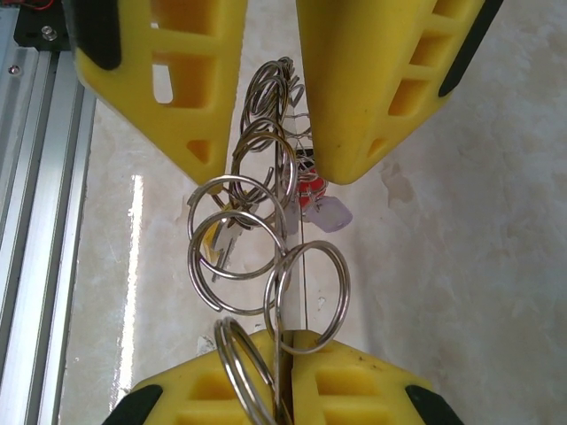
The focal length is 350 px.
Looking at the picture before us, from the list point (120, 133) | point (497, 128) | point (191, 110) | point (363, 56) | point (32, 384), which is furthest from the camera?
point (497, 128)

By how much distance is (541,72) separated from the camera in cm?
37.5

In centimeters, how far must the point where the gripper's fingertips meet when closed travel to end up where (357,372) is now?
2.8

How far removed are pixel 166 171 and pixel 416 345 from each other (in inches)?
10.08

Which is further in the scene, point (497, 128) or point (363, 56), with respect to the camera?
point (497, 128)

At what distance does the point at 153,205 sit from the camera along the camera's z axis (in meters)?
0.299

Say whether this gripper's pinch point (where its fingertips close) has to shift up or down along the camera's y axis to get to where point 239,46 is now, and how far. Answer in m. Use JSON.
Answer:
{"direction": "up", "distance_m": 0.065}

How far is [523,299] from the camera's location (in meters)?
0.293

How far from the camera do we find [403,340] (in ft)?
0.904

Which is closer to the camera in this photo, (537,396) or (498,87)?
(537,396)

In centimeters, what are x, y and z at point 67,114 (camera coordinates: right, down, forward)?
(-20.2, -9.5, 32.3)

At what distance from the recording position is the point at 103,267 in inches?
10.99

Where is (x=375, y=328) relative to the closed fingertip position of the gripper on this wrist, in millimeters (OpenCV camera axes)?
(72, 55, 184)

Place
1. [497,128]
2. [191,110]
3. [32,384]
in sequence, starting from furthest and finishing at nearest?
1. [497,128]
2. [32,384]
3. [191,110]

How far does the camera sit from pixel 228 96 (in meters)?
0.066

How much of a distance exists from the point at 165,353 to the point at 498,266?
0.935ft

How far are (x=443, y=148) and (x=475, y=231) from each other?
0.085m

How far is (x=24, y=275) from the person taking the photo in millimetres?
273

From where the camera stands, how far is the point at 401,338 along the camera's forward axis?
0.276 meters

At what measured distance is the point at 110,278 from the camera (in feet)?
0.908

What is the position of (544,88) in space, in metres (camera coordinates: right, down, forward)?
(0.278, -0.136, 0.368)

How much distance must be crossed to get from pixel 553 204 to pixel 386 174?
0.526 ft

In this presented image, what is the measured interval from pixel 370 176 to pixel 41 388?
1.018ft

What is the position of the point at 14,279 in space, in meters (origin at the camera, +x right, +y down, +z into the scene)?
(-0.213, 0.050, 0.273)

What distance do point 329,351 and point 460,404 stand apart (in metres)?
0.251

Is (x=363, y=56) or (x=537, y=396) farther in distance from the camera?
(x=537, y=396)

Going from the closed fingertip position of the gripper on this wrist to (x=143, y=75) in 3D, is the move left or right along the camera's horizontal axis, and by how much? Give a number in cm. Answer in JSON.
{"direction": "left", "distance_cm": 2.4}
